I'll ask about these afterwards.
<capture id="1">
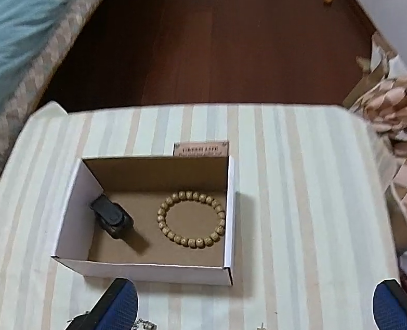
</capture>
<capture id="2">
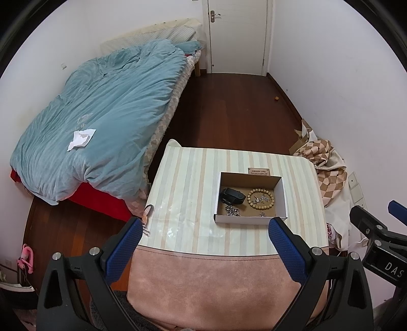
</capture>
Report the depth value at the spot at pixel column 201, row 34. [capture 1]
1382 millimetres.
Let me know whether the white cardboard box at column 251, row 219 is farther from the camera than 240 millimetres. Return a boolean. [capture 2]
True
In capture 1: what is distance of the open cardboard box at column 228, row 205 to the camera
296 millimetres.
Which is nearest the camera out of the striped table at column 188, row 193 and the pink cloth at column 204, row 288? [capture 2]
The pink cloth.
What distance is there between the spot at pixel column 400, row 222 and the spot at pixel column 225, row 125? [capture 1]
477 millimetres.
